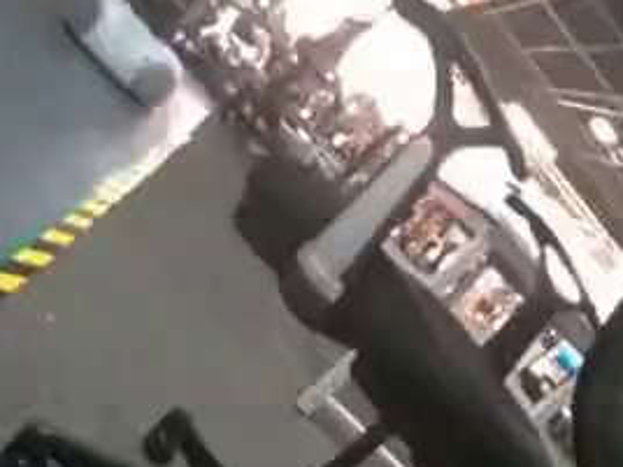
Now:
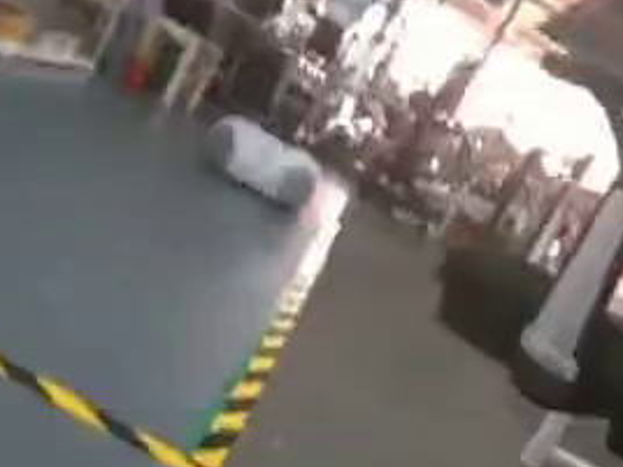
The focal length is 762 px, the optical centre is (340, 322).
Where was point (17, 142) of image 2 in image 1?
out of view
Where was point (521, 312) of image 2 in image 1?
[308, 230]
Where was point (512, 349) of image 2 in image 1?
[289, 263]
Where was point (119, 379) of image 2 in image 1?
out of view
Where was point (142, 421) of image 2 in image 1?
out of view
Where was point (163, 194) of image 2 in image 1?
[4, 39]
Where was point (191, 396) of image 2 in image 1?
out of view
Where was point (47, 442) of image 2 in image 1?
out of view
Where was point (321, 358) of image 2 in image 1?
[125, 254]
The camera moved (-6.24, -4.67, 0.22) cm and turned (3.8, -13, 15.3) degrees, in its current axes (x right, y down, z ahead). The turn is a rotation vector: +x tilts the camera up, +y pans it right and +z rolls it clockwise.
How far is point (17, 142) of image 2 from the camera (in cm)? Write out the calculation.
Match in image 1: out of view, so can't triangulate
Estimated depth ≈ 226.7 cm
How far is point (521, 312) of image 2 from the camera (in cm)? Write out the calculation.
Match in image 1: (308, 230)
Lens distortion: small
Corrected for the turn = (308, 230) rotated by (-3.8, 13, -15.3) degrees = (463, 268)
Disparity in x = 463 − 521 = -58 px
Pixels from centre = 463 − 340 = 123 px
Depth = (focal length × move right − pixels from centre × move ahead) / disparity = (762 × (-6.24) − 123 × 0.22) / (-58) = (-4754.88 − 27.06) / (-58) = -4781.94 / (-58) = 82.4 cm
